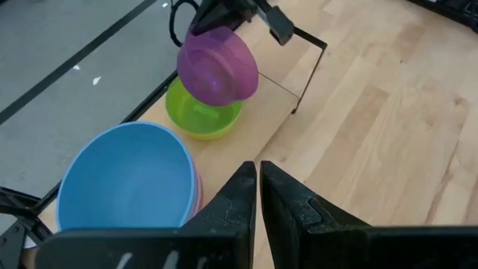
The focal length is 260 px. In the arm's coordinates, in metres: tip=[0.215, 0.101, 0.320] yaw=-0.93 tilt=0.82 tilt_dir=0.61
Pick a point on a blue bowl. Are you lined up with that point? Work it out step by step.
Blue bowl: pixel (127, 189)
Spot straight below the gripper: (237, 236)
Offset right in the image: about -0.140 m
Offset up in the image: about 0.045 m
Image right, in the arm's axes = (cos(yaw), sin(yaw)) = (cos(-0.93), sin(-0.93)) = (0.598, -0.802)
Image up, in the arm's axes = (-sin(yaw), cos(yaw)) = (0.802, 0.598)
Move = offset right * image right + offset up * image up = -0.140 * (0.598, -0.802) + 0.045 * (0.802, 0.598) = (-0.048, 0.139) m
New position = tip + move = (0.215, 0.101) + (-0.048, 0.139) = (0.167, 0.240) m
Distance to move = sqrt((-0.048)^2 + 0.139^2) = 0.147 m
Lined up (within 0.02 m)? 0.147 >= 0.02, so no
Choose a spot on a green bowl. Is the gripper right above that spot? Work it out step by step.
Green bowl: pixel (206, 121)
Spot straight below the gripper: (237, 236)
Offset right in the image: about -0.052 m
Offset up in the image: about 0.172 m
Image right, in the arm's axes = (cos(yaw), sin(yaw)) = (cos(-0.93), sin(-0.93)) = (0.598, -0.802)
Image up, in the arm's axes = (-sin(yaw), cos(yaw)) = (0.802, 0.598)
Move = offset right * image right + offset up * image up = -0.052 * (0.598, -0.802) + 0.172 * (0.802, 0.598) = (0.107, 0.145) m
New position = tip + move = (0.215, 0.101) + (0.107, 0.145) = (0.322, 0.246) m
Distance to move = sqrt(0.107^2 + 0.145^2) = 0.180 m
Lined up (within 0.02 m)? 0.180 >= 0.02, so no
